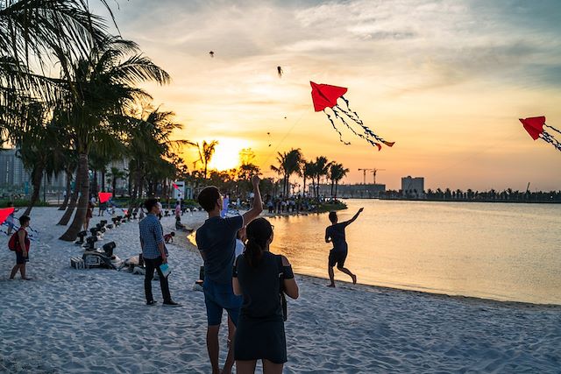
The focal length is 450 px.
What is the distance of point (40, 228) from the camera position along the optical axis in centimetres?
2094

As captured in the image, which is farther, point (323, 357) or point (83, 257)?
point (83, 257)

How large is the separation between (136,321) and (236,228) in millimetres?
3397

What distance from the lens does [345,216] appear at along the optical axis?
5331 cm

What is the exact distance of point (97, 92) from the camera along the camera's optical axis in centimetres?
675

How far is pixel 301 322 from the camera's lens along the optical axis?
6.81 meters

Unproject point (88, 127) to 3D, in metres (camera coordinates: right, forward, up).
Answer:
(-2.23, 5.18, 0.69)

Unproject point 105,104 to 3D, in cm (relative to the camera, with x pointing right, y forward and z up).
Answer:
(-255, 649, 120)

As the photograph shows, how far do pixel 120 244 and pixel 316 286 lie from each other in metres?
8.70

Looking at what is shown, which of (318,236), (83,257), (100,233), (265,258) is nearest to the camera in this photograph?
(265,258)

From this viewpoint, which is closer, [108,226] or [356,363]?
[356,363]

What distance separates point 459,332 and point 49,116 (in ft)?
21.9

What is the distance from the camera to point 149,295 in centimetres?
718

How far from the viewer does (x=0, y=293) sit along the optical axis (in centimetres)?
773

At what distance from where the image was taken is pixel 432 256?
20062mm

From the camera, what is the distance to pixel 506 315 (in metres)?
8.24

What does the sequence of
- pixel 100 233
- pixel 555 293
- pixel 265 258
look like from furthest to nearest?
pixel 100 233 → pixel 555 293 → pixel 265 258

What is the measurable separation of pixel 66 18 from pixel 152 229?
3.32m

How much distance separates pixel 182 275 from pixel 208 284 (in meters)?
6.79

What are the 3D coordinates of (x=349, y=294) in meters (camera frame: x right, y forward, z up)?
(1.45, 9.40, -2.28)

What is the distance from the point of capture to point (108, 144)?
7.75 metres

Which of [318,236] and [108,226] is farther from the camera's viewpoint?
[318,236]

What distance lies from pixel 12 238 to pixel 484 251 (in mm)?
21004
